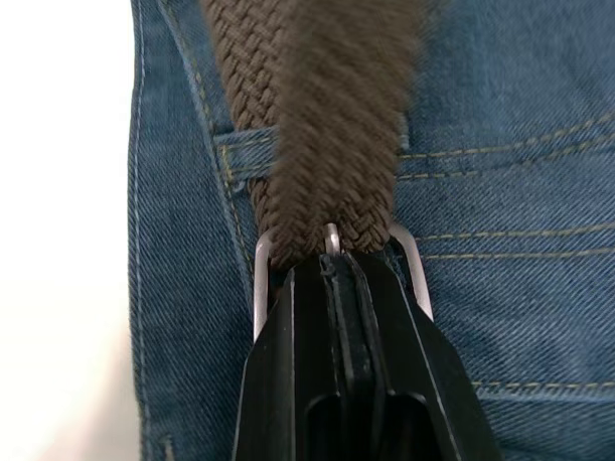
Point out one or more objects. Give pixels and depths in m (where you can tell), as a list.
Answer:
- buckle (260,283): 0.088 m
- belt (312,93)

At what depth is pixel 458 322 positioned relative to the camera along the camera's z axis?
9.1cm

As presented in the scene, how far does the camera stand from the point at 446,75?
110 mm

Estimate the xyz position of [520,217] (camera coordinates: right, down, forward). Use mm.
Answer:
(52, -3, 95)

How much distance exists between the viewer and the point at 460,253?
9.6cm

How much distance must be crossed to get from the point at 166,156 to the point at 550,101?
10.9 centimetres

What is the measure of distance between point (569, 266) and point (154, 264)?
0.102 metres

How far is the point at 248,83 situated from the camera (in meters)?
0.100

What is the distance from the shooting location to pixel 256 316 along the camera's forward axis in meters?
0.086

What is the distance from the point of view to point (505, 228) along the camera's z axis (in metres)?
0.095

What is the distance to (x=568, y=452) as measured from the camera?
0.081 m

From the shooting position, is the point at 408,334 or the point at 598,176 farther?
the point at 598,176

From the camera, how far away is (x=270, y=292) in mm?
88

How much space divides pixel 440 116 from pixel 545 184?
0.032 metres

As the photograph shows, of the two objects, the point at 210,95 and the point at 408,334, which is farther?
the point at 210,95

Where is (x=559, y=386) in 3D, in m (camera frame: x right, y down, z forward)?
(0.053, 0.033, 0.082)
